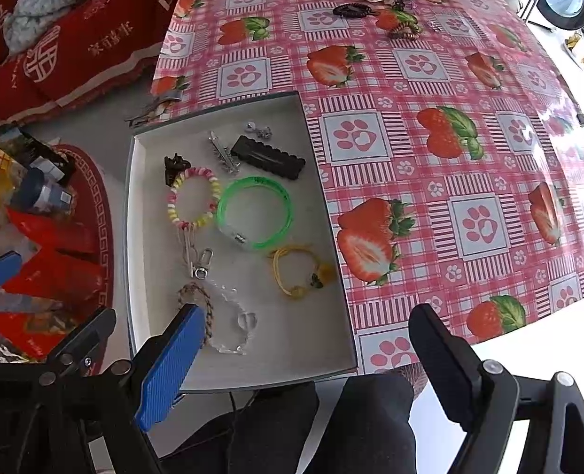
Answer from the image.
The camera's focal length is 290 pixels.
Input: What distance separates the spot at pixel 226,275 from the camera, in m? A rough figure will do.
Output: 0.28
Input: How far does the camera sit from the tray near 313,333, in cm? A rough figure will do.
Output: 26
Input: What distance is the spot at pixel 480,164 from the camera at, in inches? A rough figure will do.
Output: 11
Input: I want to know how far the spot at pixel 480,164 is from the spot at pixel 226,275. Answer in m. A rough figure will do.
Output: 0.32
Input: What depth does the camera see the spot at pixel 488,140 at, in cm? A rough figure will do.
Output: 30
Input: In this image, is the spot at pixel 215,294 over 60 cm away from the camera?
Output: nope
